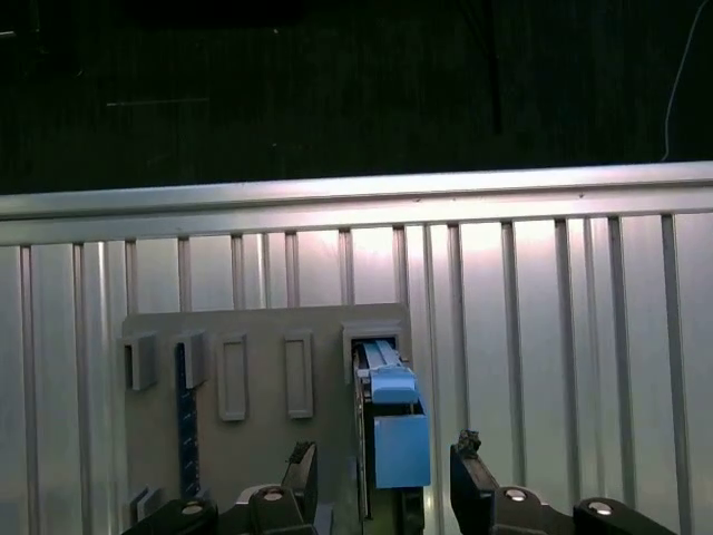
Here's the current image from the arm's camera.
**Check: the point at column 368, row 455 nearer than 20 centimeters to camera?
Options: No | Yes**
Yes

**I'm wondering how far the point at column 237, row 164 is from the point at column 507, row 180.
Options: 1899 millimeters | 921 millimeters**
921 millimeters

